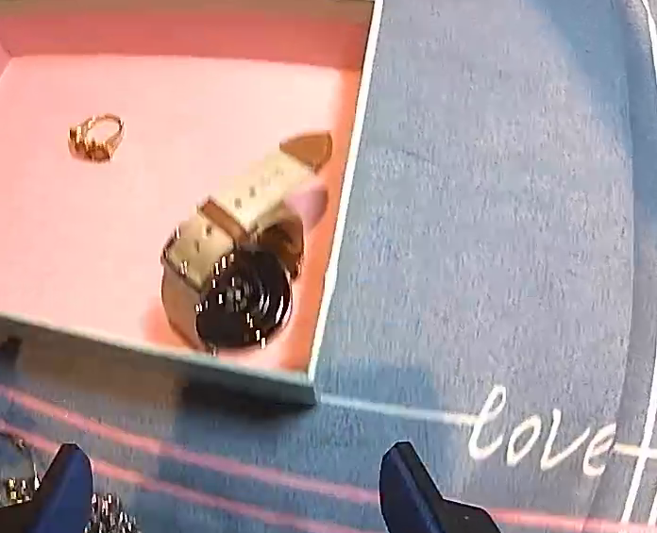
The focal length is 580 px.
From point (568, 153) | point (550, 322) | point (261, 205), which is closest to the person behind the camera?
point (261, 205)

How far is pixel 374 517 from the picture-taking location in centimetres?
18.6

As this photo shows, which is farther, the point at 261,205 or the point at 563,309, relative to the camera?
the point at 563,309

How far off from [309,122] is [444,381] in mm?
120

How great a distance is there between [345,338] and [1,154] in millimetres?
185

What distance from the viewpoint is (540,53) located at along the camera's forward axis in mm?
251

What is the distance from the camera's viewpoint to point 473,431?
194 millimetres

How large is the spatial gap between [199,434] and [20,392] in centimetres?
7.8

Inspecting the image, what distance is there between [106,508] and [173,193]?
129mm

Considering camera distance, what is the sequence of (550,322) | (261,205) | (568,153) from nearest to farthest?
(261,205), (550,322), (568,153)

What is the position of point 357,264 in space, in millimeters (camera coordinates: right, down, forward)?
(11, -1, 220)

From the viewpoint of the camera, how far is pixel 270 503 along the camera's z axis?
0.621 ft

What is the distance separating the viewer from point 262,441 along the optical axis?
0.197 meters

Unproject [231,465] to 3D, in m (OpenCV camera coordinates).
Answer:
(-0.033, 0.070, 0.195)

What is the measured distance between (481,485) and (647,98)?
0.198 meters

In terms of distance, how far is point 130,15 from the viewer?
233 mm

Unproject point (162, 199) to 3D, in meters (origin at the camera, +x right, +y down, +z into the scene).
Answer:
(-0.068, -0.028, 0.232)

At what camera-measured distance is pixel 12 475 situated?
0.631 feet

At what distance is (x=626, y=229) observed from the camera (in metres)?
0.221

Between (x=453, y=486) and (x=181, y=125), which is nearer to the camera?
(x=453, y=486)

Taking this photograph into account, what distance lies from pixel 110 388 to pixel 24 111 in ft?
0.493

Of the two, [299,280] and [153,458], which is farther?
[299,280]

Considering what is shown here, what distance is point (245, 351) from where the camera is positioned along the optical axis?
204mm
